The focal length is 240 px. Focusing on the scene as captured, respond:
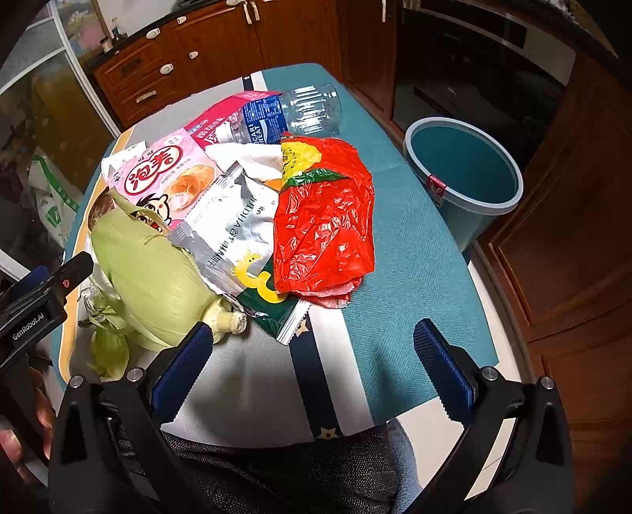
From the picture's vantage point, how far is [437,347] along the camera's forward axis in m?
0.084

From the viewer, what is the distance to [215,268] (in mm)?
171

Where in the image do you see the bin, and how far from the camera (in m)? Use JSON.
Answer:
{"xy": [466, 178], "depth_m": 0.448}

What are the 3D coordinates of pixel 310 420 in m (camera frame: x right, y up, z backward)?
(-0.002, -0.122, -0.150)

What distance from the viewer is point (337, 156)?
0.197 metres

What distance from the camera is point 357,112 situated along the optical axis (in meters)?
0.312

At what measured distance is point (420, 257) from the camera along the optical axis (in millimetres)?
201

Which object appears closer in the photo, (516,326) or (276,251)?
(276,251)

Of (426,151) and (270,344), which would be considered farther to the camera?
(426,151)

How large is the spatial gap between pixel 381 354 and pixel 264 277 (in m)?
0.108

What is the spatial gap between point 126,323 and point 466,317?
29.4 centimetres

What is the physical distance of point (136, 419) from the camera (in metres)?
0.042

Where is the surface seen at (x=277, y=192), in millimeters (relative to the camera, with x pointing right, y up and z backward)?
(-29, 51, -191)

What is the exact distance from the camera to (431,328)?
96mm

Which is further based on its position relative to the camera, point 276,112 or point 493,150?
point 493,150

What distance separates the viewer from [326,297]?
0.620 ft

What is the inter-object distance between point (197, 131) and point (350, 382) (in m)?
0.384
